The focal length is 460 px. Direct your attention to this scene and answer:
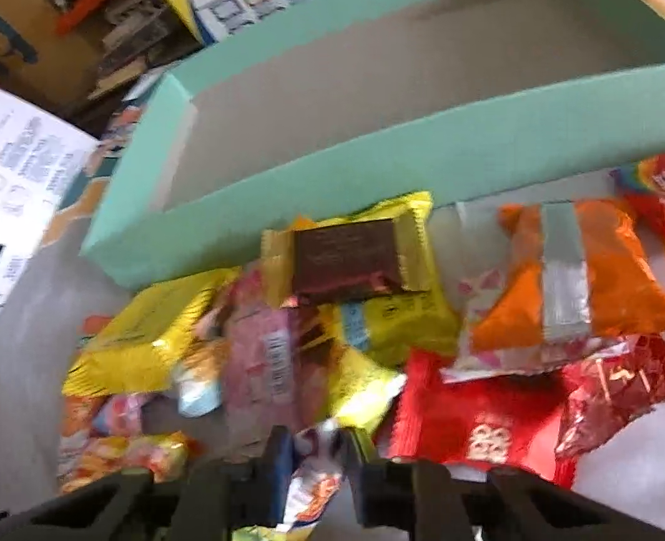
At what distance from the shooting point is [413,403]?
0.167 m

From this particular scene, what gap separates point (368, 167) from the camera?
22.4 cm

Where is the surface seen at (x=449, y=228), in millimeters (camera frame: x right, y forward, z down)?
(60, 233, -22)

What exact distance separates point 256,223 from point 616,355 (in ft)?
0.636

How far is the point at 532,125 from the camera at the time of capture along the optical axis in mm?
196

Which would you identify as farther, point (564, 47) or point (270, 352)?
point (564, 47)

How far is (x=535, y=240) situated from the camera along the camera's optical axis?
15.8cm

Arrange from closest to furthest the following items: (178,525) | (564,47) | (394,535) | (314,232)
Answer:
1. (178,525)
2. (394,535)
3. (314,232)
4. (564,47)

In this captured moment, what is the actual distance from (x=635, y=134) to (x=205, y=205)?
9.05 inches

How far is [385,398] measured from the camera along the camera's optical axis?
0.557ft

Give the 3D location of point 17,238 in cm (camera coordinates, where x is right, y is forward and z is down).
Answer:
(-40.0, 49.4, -5.3)

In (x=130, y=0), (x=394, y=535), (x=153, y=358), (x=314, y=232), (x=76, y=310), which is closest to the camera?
(x=394, y=535)

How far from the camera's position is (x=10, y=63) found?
69.0 centimetres

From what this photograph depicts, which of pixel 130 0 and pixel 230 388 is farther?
pixel 130 0

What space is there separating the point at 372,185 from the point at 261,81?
0.249m

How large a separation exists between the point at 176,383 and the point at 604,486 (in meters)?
0.184

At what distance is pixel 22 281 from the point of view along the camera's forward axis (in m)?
0.455

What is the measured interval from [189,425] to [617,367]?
20.5 centimetres

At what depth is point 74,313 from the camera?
349 millimetres

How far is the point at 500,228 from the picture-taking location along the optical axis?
0.220m

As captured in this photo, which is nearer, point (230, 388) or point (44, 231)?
point (230, 388)

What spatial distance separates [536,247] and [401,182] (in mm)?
94

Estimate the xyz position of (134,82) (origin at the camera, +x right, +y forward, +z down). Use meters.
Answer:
(-0.312, 0.656, -0.311)
